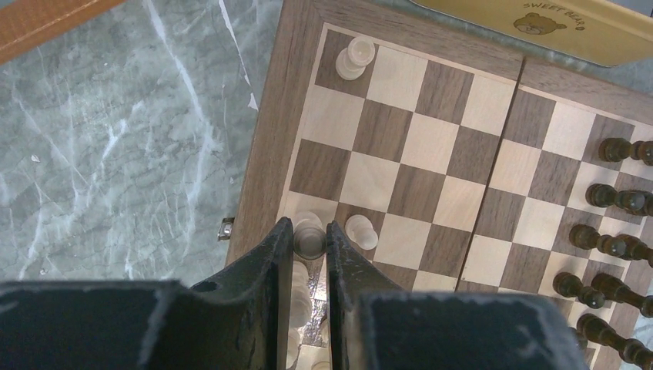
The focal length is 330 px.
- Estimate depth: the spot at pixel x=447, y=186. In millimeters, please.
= 203
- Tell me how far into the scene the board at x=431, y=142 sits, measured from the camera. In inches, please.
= 7.8
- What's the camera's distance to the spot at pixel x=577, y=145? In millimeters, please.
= 210
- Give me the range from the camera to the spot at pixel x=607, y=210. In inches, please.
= 8.6
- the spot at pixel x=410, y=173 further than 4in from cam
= Yes.
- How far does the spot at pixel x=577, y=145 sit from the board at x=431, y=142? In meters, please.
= 0.098
